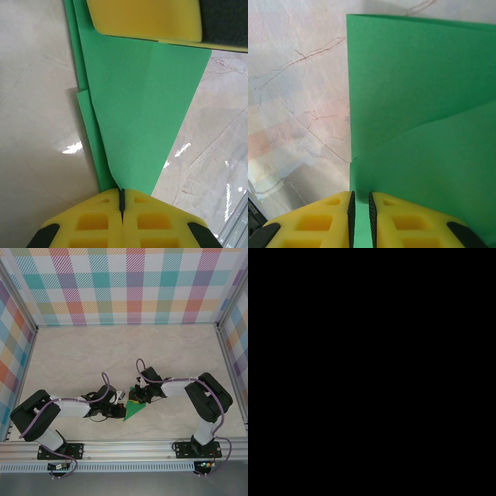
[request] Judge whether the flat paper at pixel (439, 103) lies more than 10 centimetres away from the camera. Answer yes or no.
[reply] No.
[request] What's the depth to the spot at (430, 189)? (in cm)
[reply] 6.7
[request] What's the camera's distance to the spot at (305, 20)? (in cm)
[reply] 7.8
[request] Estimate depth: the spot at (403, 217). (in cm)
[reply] 6.9
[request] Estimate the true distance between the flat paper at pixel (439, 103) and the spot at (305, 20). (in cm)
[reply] 6.2
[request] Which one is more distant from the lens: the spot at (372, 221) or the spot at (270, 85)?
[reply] spot at (270, 85)
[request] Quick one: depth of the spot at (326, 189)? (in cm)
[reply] 12.4
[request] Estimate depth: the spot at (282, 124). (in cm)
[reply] 13.2
